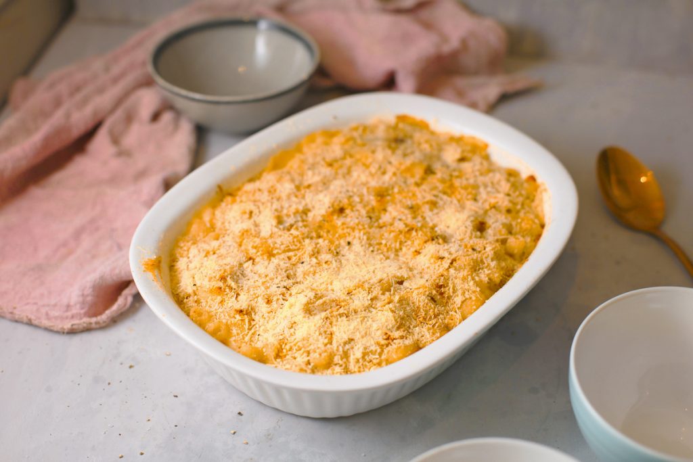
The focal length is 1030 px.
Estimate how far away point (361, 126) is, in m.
0.750
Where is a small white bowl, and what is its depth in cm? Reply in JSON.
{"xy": [235, 70], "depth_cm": 86.6}
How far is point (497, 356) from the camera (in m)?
0.659
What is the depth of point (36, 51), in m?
0.918
